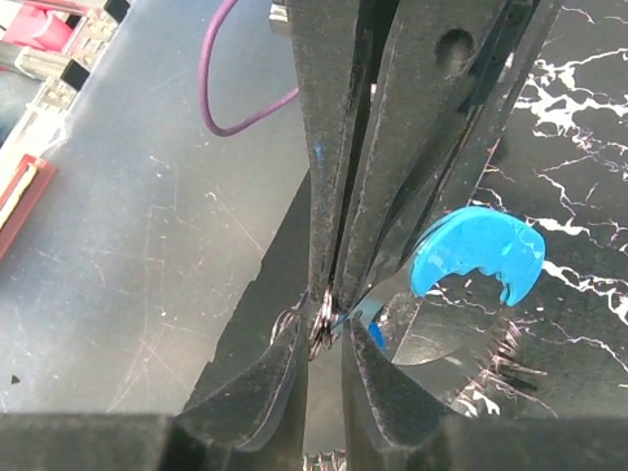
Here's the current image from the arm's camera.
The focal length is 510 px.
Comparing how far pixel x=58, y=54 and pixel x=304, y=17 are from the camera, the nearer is pixel x=304, y=17.
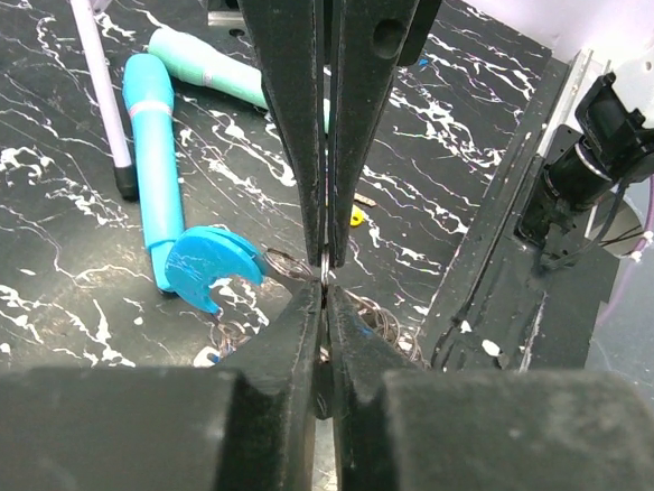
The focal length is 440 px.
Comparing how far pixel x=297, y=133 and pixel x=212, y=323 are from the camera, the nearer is pixel x=297, y=133.
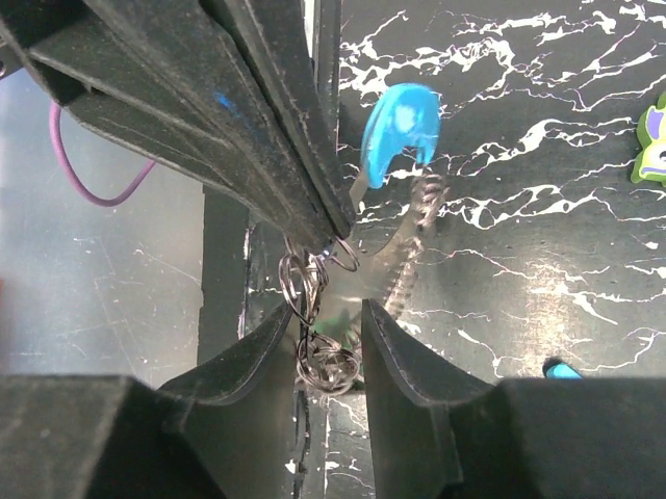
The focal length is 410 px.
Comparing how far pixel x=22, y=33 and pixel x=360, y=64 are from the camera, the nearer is pixel x=22, y=33.
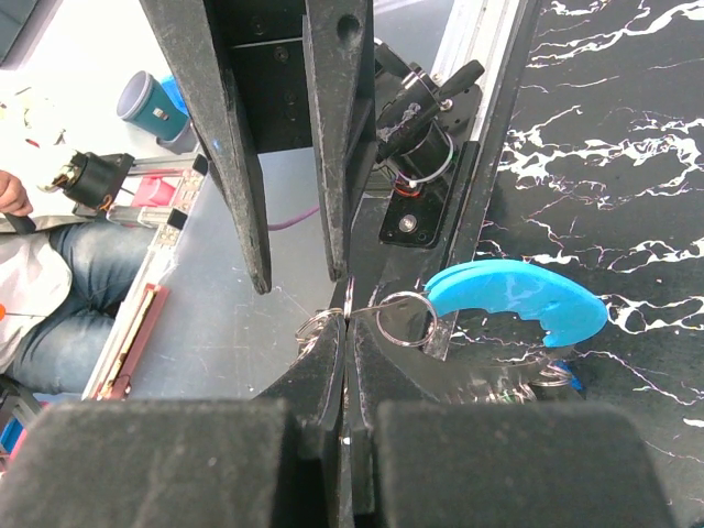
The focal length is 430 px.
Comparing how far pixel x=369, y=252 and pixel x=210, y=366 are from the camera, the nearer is pixel x=369, y=252.
